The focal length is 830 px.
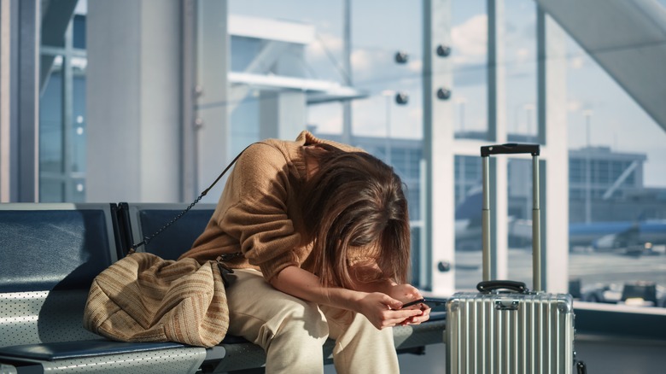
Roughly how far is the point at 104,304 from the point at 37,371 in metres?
0.35

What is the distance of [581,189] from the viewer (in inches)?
194

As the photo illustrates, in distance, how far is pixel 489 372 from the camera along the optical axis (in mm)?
2232

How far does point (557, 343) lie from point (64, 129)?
561 centimetres

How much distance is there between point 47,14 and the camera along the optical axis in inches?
274

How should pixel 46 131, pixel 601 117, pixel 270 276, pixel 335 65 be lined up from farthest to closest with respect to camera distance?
pixel 46 131, pixel 335 65, pixel 601 117, pixel 270 276

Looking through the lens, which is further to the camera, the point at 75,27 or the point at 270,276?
the point at 75,27

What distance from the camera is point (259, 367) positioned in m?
2.15

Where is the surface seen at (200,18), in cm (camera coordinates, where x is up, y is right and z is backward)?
(132, -104, -650)

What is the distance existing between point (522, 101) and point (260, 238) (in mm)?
3425

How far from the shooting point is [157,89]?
6.40 meters

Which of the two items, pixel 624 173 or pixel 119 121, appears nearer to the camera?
pixel 624 173

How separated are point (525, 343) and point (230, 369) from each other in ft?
2.56

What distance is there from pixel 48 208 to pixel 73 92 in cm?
474

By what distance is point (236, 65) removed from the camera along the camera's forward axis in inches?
251

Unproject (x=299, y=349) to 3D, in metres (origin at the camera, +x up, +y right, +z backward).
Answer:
(-0.37, -0.08, -1.87)

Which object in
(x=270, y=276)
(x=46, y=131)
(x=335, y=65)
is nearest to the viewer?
(x=270, y=276)

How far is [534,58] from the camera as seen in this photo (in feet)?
16.6

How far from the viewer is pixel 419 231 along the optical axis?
539 centimetres

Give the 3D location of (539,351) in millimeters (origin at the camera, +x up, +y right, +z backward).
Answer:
(-433, 544, -2182)

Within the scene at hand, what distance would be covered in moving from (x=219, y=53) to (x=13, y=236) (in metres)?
4.32

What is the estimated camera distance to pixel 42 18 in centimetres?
692

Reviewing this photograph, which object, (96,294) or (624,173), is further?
(624,173)
